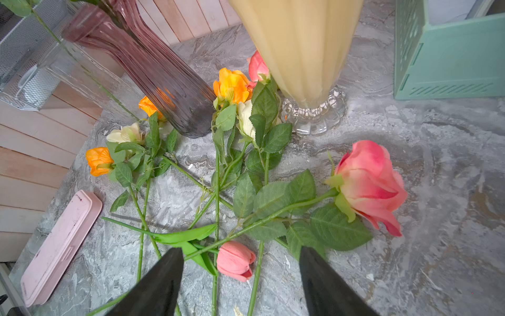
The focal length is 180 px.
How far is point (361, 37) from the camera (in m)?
0.29
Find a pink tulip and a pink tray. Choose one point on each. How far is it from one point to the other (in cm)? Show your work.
Pink tulip: pixel (235, 257), depth ≈ 20.9 cm
Pink tray: pixel (43, 274), depth ≈ 35.0 cm
Offset across the image ≈ 40.4 cm
Depth offset = 35.0 − 20.9 = 14.1 cm
Straight-line distance = √(offset across the image² + depth offset²) = √(40.4² + 14.1²) = 42.8 cm
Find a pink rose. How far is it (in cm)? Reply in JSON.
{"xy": [372, 190], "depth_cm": 16.3}
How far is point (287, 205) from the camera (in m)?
0.21
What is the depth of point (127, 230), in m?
0.34
